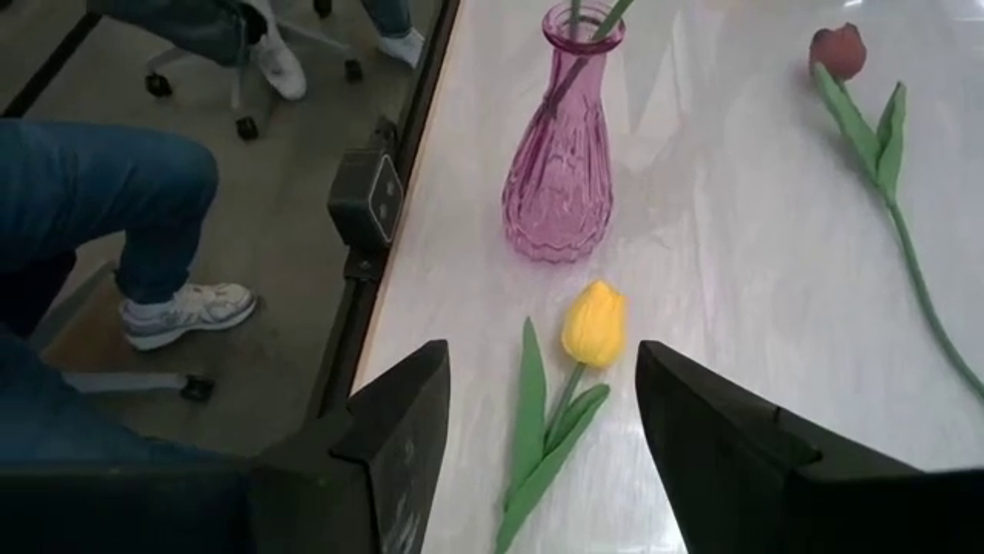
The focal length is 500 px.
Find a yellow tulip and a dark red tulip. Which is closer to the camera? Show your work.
Yellow tulip: at (595, 325), depth ≈ 27.4 cm
Dark red tulip: at (838, 51), depth ≈ 38.6 cm
Comparison: 27.4 < 38.6
Closer: yellow tulip
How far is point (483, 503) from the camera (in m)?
0.25
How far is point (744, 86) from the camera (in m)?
0.41
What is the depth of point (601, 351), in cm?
27.3
